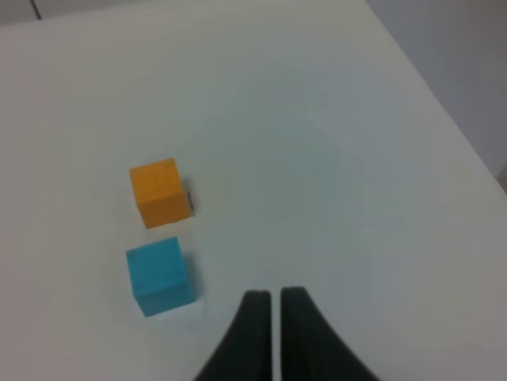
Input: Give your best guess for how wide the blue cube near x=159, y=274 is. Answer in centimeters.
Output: 4.2
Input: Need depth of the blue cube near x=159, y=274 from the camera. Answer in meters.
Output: 0.356
